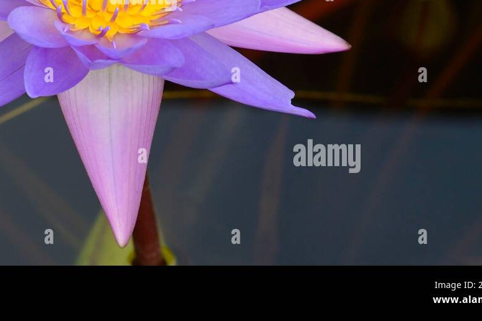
<question>Where along the depth axis is the water lily petal near [114, 137], counting from the camera (cm)?</question>
<answer>roughly 26.5 centimetres</answer>
